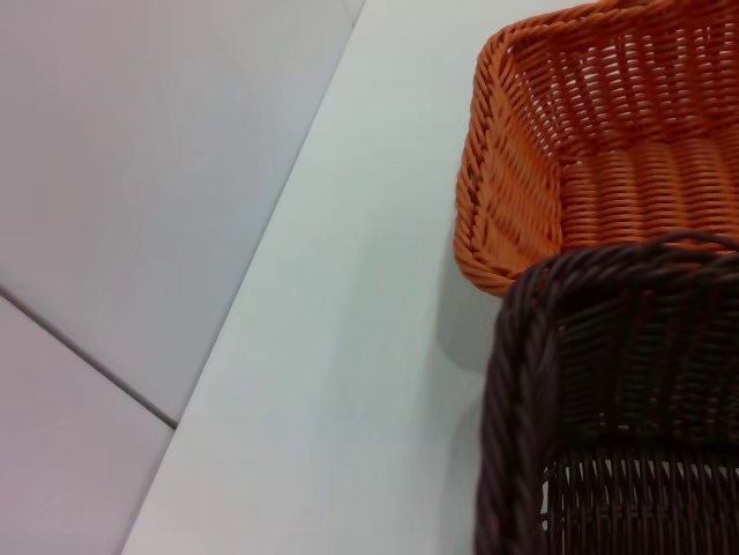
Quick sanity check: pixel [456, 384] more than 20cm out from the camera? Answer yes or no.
yes

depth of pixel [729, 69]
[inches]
17.4in

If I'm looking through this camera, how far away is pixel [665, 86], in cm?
45.7cm

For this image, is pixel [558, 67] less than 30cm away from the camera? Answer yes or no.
no

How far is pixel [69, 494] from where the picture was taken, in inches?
15.9in

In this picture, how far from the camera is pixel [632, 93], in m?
0.464m

